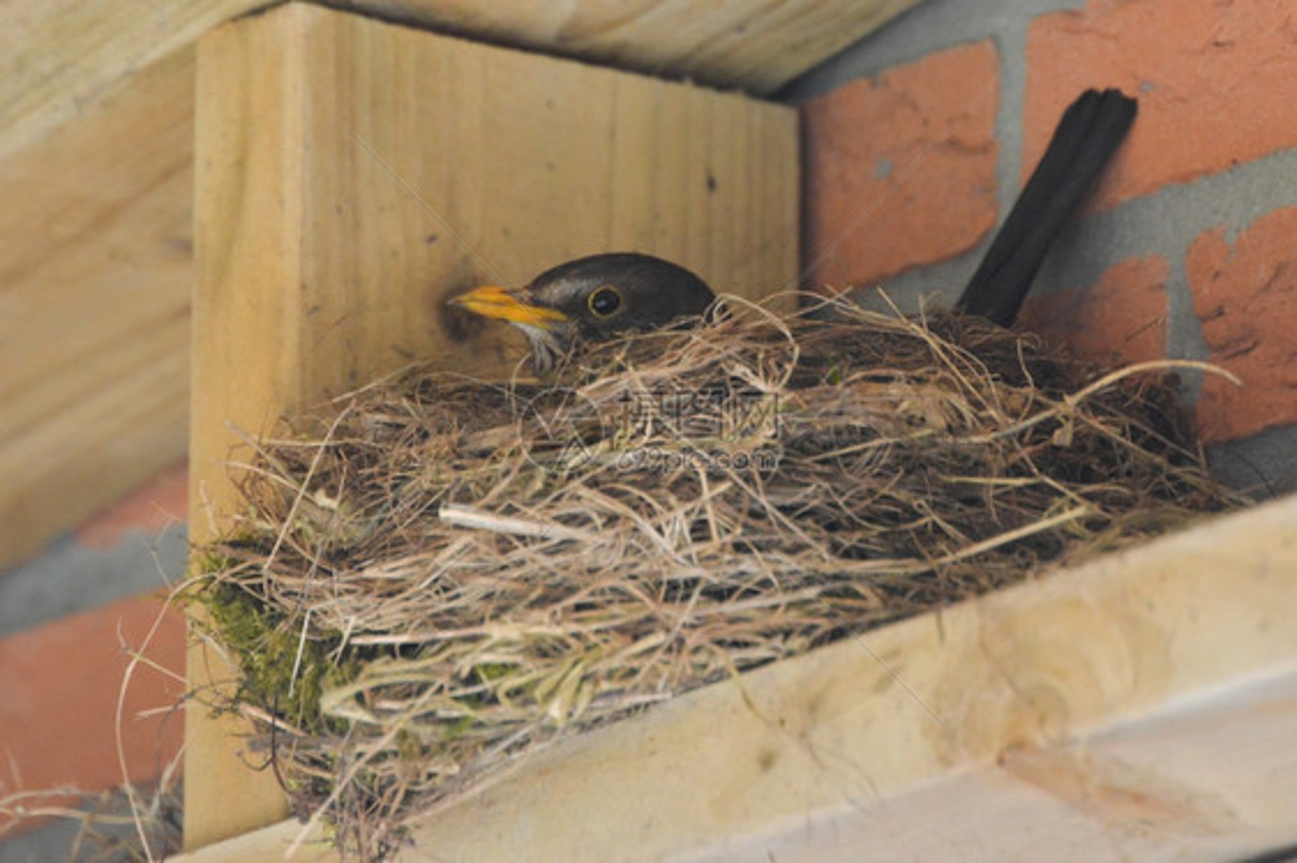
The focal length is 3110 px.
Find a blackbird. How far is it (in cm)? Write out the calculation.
Location: (686, 294)
Opposite edges: (455, 303), (1129, 128)
Span in pixels = sqrt((1129 - 455)^2 + (303 - 128)^2) = 696 px
Physical span ≈ 20.0 cm
Distance from the camera = focal length * physical span / span in pixels = 3110 * 20.0 / 696 = 89.4 cm
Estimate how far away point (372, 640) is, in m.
0.76
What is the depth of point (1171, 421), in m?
0.82
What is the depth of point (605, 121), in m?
0.95
